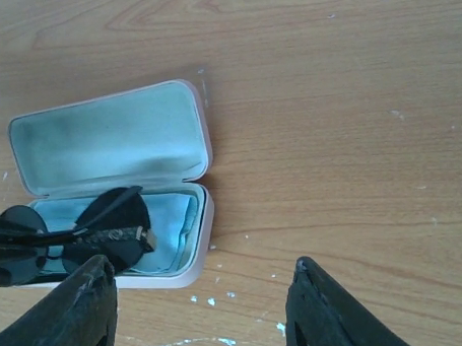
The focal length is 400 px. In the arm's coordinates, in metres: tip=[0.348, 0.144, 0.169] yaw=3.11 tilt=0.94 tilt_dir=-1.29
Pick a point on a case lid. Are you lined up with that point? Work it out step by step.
Case lid: at (142, 137)
Going straight down, the gripper lands at: (308, 287)
Offset right in the image ~ -0.102 m
Offset up in the image ~ 0.101 m
Image right, in the arm's axes = (cos(yaw), sin(yaw)) = (cos(3.11), sin(3.11)) = (-1.000, 0.032)
Image up, in the arm's axes = (-sin(yaw), cos(yaw)) = (-0.032, -1.000)
Move = offset right * image right + offset up * image up = -0.102 * (-1.000, 0.032) + 0.101 * (-0.032, -1.000) = (0.099, -0.104) m
New position = tip + move = (0.348, 0.144) + (0.099, -0.104) = (0.447, 0.040) m
Distance to move = sqrt(0.099**2 + (-0.104)**2) = 0.144 m
Lined up (within 0.02 m)? 0.144 >= 0.02, so no
